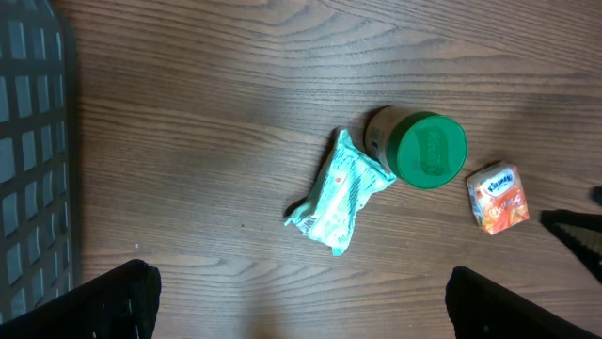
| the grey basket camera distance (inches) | 8.5 |
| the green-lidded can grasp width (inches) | 2.3 |
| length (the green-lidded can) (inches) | 3.7 |
